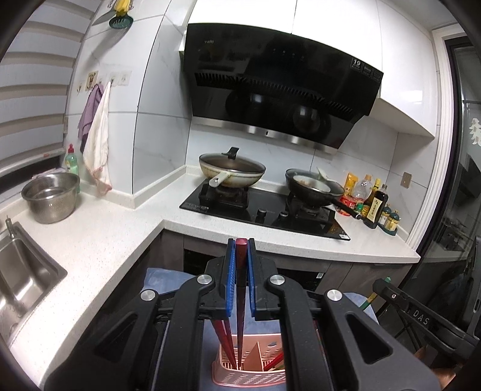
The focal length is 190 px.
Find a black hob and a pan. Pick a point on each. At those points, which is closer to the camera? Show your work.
Black hob: at (254, 202), depth ≈ 91.8 cm
Pan: at (228, 168), depth ≈ 76.3 cm
Comparison: 76.3 < 91.8
Answer: pan
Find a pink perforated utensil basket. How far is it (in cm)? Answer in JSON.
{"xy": [273, 341], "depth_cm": 22.9}
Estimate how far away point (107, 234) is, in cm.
44.9
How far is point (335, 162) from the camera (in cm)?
108.5
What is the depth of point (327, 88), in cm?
64.2
